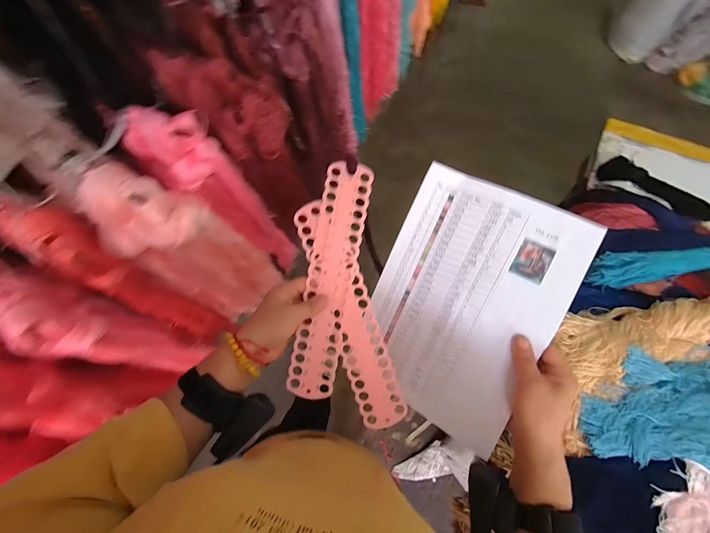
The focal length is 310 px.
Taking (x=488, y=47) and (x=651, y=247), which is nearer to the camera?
(x=651, y=247)

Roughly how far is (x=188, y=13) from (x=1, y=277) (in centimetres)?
43.2

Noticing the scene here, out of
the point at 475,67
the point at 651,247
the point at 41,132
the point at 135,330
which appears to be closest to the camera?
the point at 41,132

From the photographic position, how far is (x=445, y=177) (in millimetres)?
384

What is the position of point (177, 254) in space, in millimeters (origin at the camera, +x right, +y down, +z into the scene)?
(-275, -18, 486)

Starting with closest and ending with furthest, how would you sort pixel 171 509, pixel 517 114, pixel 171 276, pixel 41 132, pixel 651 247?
pixel 171 509 → pixel 41 132 → pixel 171 276 → pixel 651 247 → pixel 517 114

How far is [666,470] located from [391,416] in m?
0.46

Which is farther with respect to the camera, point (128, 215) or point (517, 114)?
point (517, 114)

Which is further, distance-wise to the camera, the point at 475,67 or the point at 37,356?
the point at 475,67

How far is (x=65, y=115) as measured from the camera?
388 millimetres

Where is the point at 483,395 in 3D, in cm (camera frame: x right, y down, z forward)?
(15.6, 15.6, 38.2)

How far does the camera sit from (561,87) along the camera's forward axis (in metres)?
1.97

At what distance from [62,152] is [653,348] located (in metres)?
0.97

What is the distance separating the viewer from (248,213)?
0.59 metres

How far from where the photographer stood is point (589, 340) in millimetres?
599

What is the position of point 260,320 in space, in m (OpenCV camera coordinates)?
(-0.108, 0.062, 0.360)

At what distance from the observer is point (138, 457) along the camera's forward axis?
0.914ft

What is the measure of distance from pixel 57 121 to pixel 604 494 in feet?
2.97

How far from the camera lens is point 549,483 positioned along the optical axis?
308 millimetres

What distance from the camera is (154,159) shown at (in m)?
0.46

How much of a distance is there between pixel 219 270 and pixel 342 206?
0.30 metres

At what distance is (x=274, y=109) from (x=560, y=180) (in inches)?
77.65

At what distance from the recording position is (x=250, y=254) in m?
0.61
